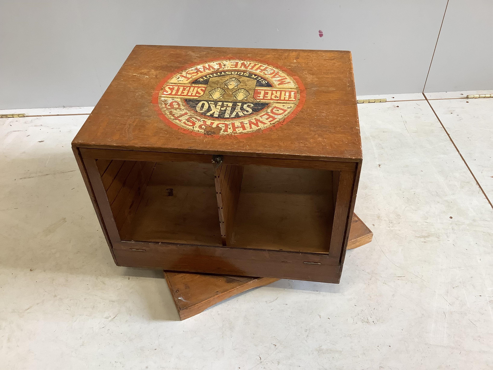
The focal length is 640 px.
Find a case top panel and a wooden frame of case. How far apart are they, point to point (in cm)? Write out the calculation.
Case top panel: pixel (230, 104), depth ≈ 97.9 cm
Wooden frame of case: pixel (226, 199), depth ≈ 99.2 cm
Offset in the image plane ≈ 14.5 cm
Depth offset = 99.2 - 97.9 = 1.3 cm
Total distance = √(offset in the image plane² + depth offset²) = √(14.5² + 1.3²) = 14.6 cm
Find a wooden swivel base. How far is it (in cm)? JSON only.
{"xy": [229, 286], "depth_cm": 104.6}
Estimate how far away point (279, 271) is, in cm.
103.3
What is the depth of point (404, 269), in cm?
111.4
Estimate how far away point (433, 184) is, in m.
1.280
